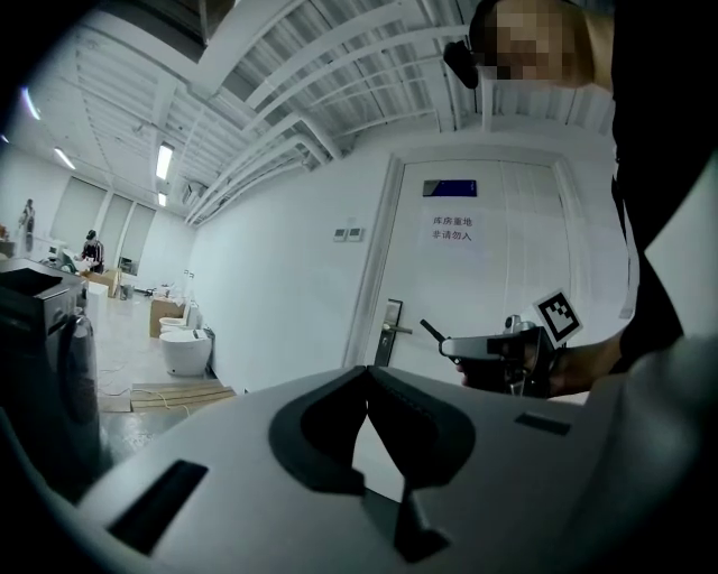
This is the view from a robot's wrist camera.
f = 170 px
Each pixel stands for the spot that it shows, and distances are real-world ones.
The distance from the spot at 233,223 to the spot at 306,194 is 5.4 feet.
When the spot at 369,343 and the spot at 374,191 are compared by camera distance, the farther is the spot at 374,191.
The camera's distance to the spot at 466,225 comes out to 2.4 feet.
Of the spot at 261,261 and the spot at 227,223, the one in front from the camera's view is the spot at 261,261.
